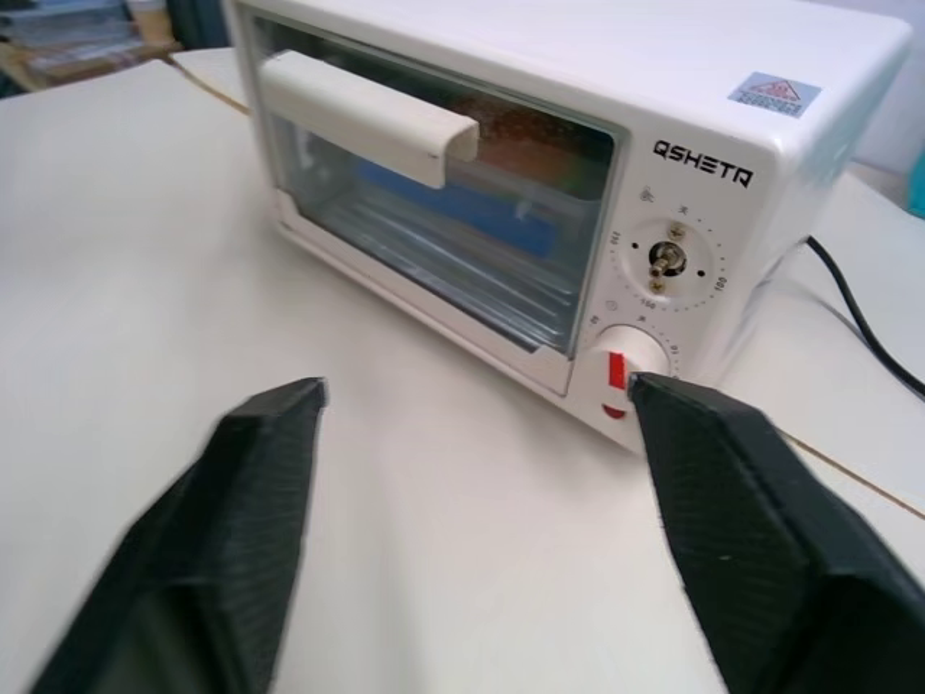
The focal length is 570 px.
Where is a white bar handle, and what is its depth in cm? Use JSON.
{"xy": [369, 119], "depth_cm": 24.6}
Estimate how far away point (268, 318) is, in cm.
39.4
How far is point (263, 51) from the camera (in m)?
0.336
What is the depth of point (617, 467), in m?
0.305
